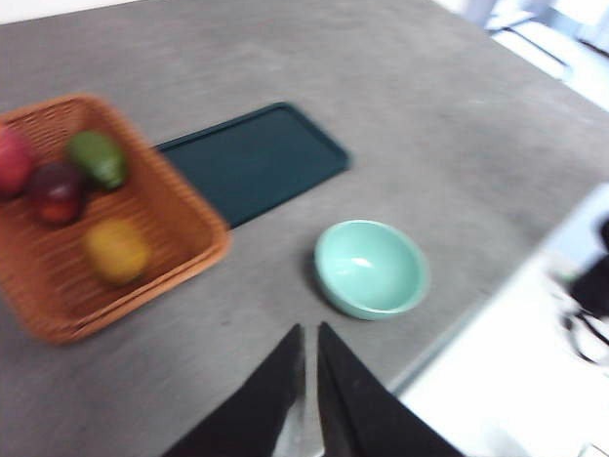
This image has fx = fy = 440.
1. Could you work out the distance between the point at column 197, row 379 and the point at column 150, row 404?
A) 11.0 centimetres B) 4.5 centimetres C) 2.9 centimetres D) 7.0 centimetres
B
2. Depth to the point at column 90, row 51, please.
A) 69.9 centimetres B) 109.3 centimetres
A
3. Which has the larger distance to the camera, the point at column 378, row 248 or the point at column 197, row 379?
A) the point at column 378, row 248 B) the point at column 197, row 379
A
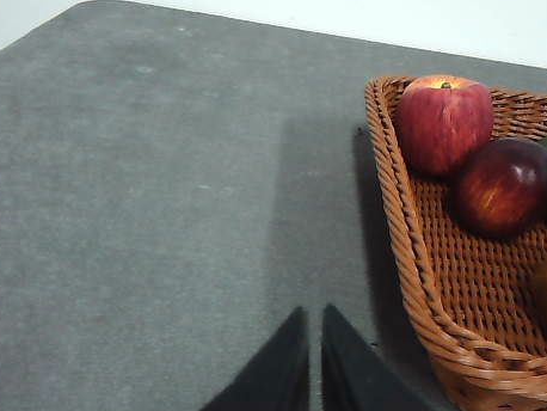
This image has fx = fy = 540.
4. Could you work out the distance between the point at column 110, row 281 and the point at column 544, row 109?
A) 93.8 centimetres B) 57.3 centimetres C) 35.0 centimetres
C
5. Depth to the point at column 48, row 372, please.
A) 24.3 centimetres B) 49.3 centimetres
A
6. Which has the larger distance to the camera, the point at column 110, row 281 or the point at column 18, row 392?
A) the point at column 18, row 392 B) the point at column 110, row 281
B
